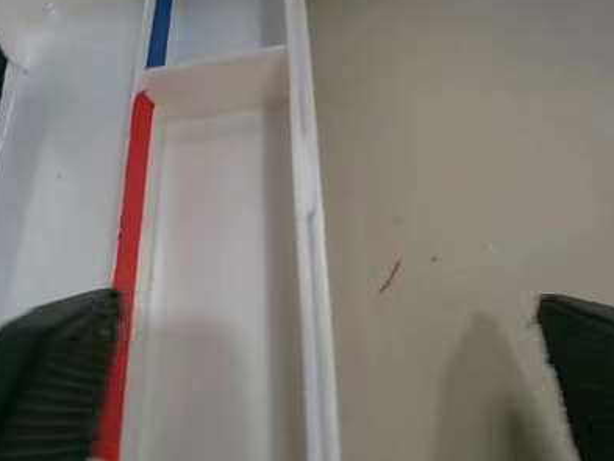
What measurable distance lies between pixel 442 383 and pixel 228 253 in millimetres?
52

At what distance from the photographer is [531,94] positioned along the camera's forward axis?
0.15 metres

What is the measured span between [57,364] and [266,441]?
0.161ft

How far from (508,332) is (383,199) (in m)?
0.04

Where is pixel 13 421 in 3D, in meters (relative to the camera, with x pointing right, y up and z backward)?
(-0.030, -0.020, -0.061)

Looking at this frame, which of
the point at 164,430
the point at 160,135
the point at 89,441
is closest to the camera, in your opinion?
the point at 89,441

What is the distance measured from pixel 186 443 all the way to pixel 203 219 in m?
0.05

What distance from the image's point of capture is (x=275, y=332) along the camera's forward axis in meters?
0.12

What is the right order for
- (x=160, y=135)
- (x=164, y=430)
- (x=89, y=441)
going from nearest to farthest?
(x=89, y=441) < (x=164, y=430) < (x=160, y=135)

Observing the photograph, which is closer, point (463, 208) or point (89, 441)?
point (89, 441)

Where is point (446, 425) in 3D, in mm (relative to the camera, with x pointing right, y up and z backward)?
(24, -34, -107)

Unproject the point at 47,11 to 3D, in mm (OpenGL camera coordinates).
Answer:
(-76, 64, -182)

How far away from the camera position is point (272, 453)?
0.11 metres

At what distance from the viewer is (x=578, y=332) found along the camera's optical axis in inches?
3.55

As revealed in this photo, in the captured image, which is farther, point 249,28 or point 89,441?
point 249,28

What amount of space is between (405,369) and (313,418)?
20 mm

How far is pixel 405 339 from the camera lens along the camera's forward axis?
0.12m

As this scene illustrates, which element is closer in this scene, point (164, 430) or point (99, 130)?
point (164, 430)

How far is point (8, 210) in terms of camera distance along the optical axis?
14.5cm

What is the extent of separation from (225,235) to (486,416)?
0.07m

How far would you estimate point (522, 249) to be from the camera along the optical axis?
12.5 centimetres

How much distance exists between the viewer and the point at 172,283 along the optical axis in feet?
0.43

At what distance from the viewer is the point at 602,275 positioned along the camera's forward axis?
118mm
